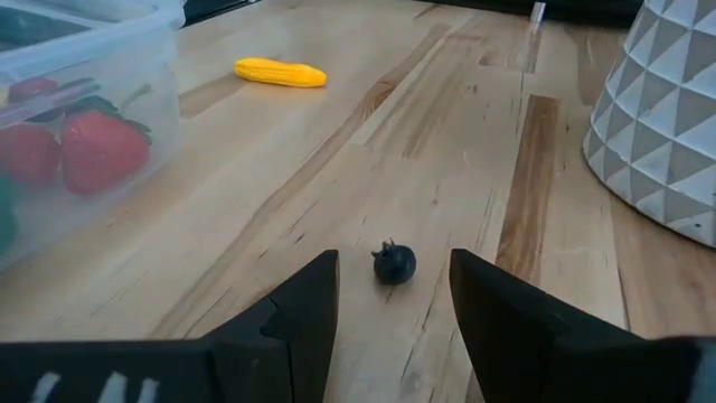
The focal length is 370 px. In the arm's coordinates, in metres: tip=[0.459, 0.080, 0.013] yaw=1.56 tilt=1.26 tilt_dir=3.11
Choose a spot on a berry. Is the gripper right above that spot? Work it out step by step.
Berry: at (394, 264)
Going straight down, the gripper lands at: (393, 307)
Error right in the picture ≈ 0.000 m
Error up in the picture ≈ 0.011 m
Picture right, in the arm's axes = (cos(yaw), sin(yaw)) = (cos(1.56), sin(1.56)) = (0.011, 1.000)
Picture up, in the arm's axes = (-sin(yaw), cos(yaw)) = (-1.000, 0.011)
Move = error right · picture right + error up · picture up = 0.000 · (0.011, 1.000) + 0.011 · (-1.000, 0.011) = (-0.011, 0.000) m
Target = tip + move = (0.459, 0.080) + (-0.011, 0.000) = (0.448, 0.080) m
Length of the move = √((-0.011)² + 0.000²) = 0.011 m
Lined up (within 0.02 m)? 0.011 < 0.02, so yes
